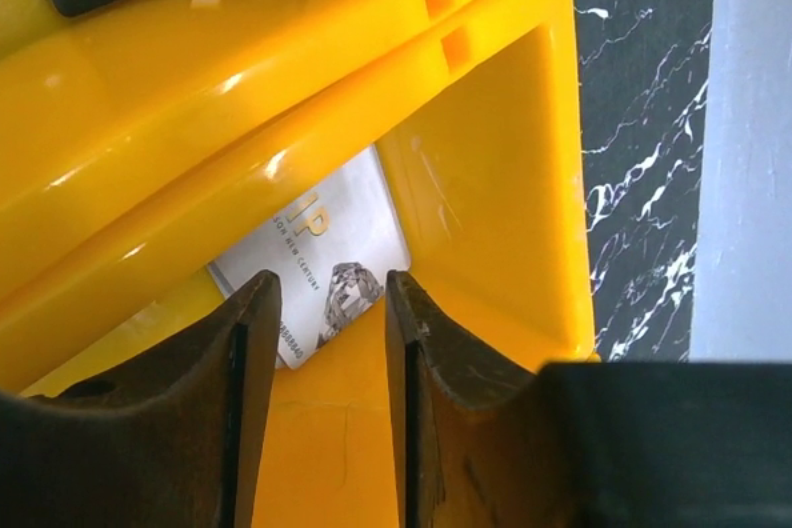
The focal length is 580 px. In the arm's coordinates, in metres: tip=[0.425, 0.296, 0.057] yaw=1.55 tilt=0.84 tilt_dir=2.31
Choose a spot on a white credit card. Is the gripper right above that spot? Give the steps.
White credit card: at (328, 244)
Where the gripper would land: (272, 251)
Offset right in the image ≈ 0.020 m
Offset up in the image ≈ -0.003 m
Image right, in the arm's axes = (cos(yaw), sin(yaw)) = (cos(1.55), sin(1.55)) = (0.021, 1.000)
Image up, in the arm's axes = (-sin(yaw), cos(yaw)) = (-1.000, 0.021)
Move = offset right · image right + offset up · image up = 0.020 · (0.021, 1.000) + (-0.003) · (-1.000, 0.021) = (0.003, 0.020) m
New position = tip + move = (0.425, 0.296) + (0.003, 0.020) = (0.428, 0.316) m
Length of the move = √(0.003² + 0.020²) = 0.02022 m
Lined up (within 0.02 m)? 0.02022 ≥ 0.02, so no
